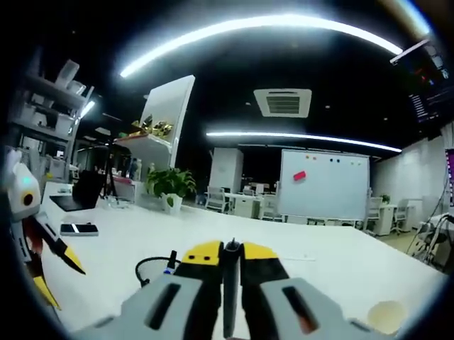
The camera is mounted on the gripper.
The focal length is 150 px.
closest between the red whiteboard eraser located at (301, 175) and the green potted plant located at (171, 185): green potted plant
